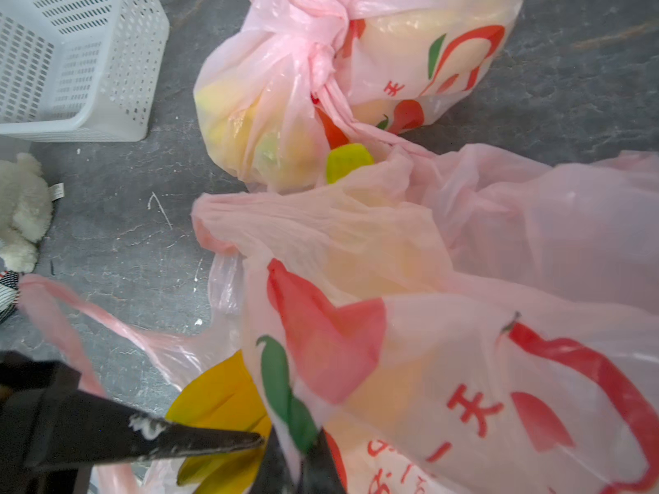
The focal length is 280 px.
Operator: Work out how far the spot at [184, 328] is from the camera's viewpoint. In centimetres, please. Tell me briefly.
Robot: The z-distance from the camera to the spot at [184, 328] is 33.5 cm.
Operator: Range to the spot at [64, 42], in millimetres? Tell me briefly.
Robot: The z-distance from the camera to the spot at [64, 42] is 469 mm.
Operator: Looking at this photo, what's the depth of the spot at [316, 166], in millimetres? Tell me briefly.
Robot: The distance between the lens and the spot at [316, 166] is 239 mm.
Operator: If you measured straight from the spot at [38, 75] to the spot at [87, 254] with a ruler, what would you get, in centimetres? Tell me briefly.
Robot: As the crow flies, the spot at [38, 75] to the spot at [87, 254] is 34.4 cm.
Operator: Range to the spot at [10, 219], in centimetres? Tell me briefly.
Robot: Looking through the camera, the spot at [10, 219] is about 37.6 cm away.
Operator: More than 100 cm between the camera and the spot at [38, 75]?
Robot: no
